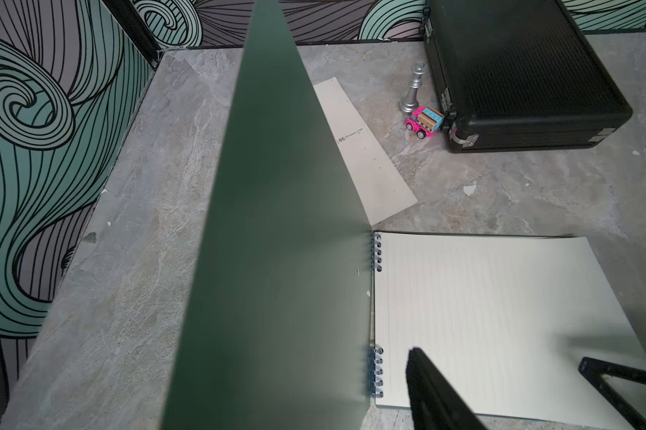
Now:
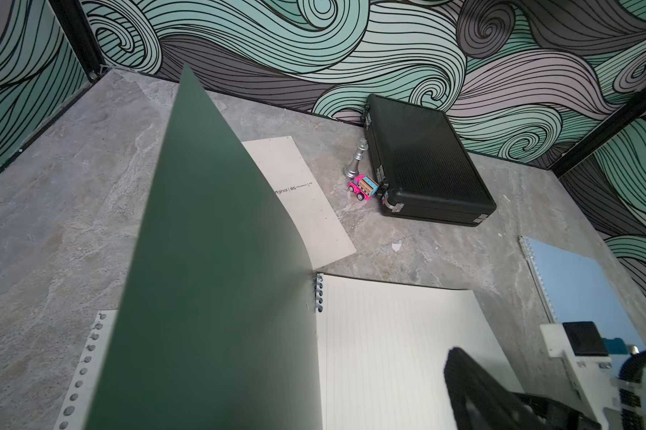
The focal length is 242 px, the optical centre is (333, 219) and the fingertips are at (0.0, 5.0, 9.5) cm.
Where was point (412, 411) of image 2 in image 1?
[490, 376]
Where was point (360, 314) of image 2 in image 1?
[424, 272]
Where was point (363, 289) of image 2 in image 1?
[428, 244]
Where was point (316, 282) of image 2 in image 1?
[374, 241]
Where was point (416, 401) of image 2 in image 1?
[495, 366]
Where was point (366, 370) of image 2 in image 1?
[434, 331]
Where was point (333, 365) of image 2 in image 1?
[395, 328]
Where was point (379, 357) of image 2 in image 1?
[449, 318]
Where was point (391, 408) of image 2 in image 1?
[465, 371]
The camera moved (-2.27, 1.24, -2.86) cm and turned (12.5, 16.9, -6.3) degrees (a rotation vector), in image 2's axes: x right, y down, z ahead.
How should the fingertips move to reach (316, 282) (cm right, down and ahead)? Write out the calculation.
Same point in image 1: (374, 241)
Lens distortion: small
With the camera's turn undone = (374, 241) rotated by (-12.5, -16.9, 6.3) degrees = (296, 297)
Disparity in x = 296 - 316 = -20 px
Pixels from centre = 296 - 333 = -37 px
Depth = (focal length * move right - pixels from centre * move ahead) / disparity = (242 * (-2.27) - (-37) * (-2.86)) / (-20) = (-549.34 - 105.82) / (-20) = -655.16 / (-20) = 32.8 cm
Right of the camera ≈ -2.3 cm
Down from the camera ≈ 8.0 cm
From the fingertips = (right, down, depth) - fingertips = (-2.3, 8.0, 32.8) - (0.0, 5.0, 9.5) = (-2.3, 3.0, 23.3) cm
Between the fingers? no
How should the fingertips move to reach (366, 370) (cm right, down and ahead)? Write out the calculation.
Same point in image 1: (434, 331)
Lens distortion: small, but non-square pixels can throw off triangulation
Depth ≈ 29.1 cm
Right of the camera ≈ 4.0 cm
Down from the camera ≈ 16.9 cm
From the fingertips = (right, down, depth) - fingertips = (4.0, 16.9, 29.1) - (0.0, 5.0, 9.5) = (4.0, 11.9, 19.6) cm
Between the fingers? no
